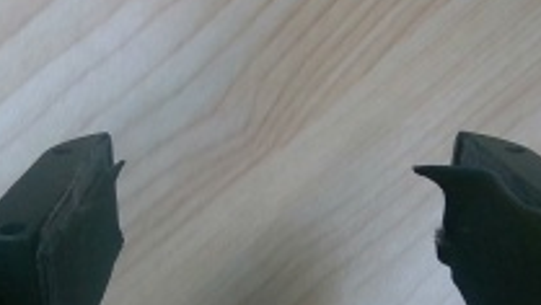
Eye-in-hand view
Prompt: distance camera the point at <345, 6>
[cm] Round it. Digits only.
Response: 16

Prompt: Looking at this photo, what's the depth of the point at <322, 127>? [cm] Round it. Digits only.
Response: 15

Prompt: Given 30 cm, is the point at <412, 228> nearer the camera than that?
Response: Yes

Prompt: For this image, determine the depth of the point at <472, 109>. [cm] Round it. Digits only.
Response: 16

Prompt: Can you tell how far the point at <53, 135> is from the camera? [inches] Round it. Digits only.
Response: 6

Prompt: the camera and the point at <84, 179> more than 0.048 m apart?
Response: Yes

